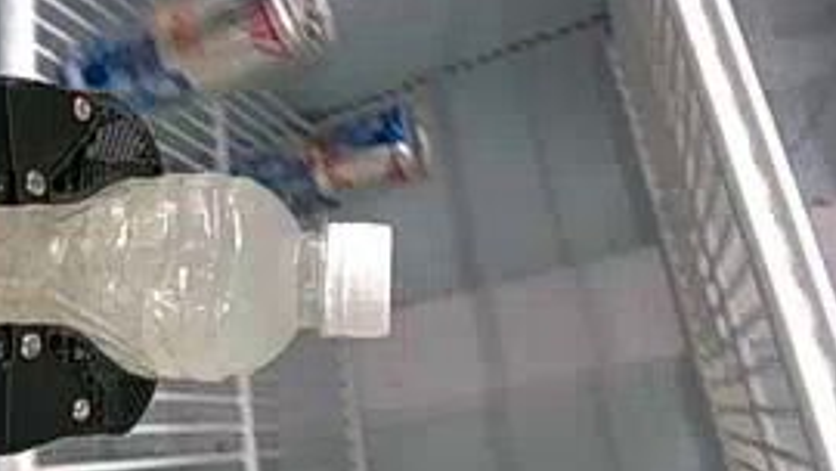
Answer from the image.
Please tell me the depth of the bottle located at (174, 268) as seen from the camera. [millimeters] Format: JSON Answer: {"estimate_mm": 147}
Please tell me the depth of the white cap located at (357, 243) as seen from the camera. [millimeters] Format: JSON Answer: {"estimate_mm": 162}
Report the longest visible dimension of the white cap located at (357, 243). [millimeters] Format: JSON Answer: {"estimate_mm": 27}
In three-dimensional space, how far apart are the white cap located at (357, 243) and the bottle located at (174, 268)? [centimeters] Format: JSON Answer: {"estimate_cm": 4}
